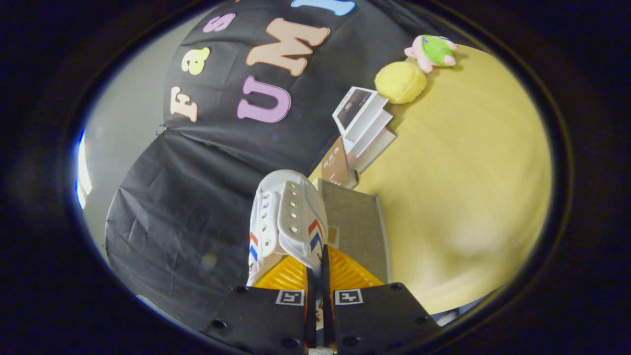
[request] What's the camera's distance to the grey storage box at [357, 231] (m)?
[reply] 0.268 m
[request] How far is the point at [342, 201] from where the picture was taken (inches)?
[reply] 11.9 in
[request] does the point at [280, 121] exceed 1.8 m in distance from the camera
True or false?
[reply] False
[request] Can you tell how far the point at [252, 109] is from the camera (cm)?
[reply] 83.8 cm
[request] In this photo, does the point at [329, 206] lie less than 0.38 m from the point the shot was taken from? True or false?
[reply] True
